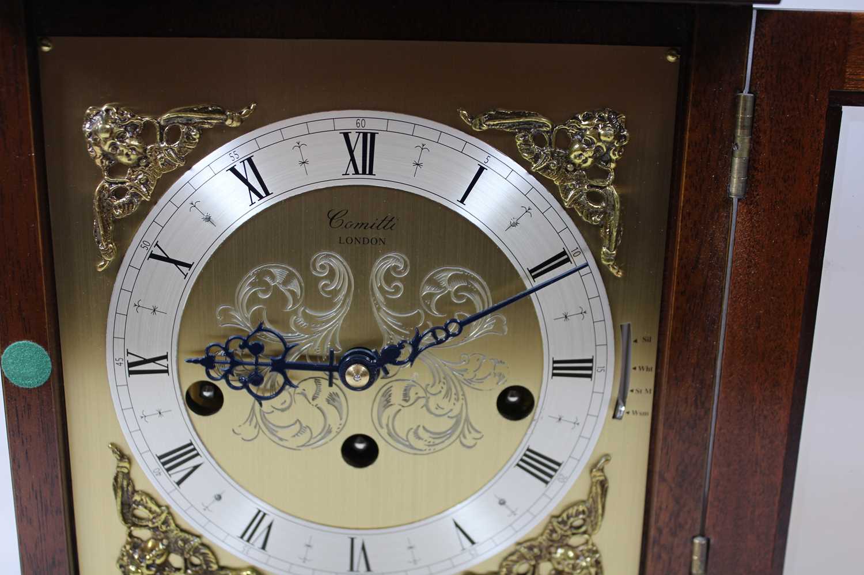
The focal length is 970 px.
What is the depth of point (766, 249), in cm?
27.2
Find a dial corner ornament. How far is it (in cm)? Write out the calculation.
Pixel: (140, 157)
Edges: (93, 236), (250, 103)
Size in pixels = sqrt((250 - 93)^2 + (236 - 103)^2) = 206 px
Physical size: about 5.8 cm
Depth = focal length * physical size / size in pixels = 970 * 5.8 / 206 = 27.3 cm
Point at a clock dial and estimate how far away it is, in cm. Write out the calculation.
Pixel: (342, 291)
Edges: (114, 301), (608, 391)
Size in pixels = sqrt((608 - 114)^2 + (391 - 301)^2) = 502 px
Physical size: about 14.7 cm
Depth = focal length * physical size / size in pixels = 970 * 14.7 / 502 = 28.4 cm
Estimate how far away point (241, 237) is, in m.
0.279
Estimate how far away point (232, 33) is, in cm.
26.6
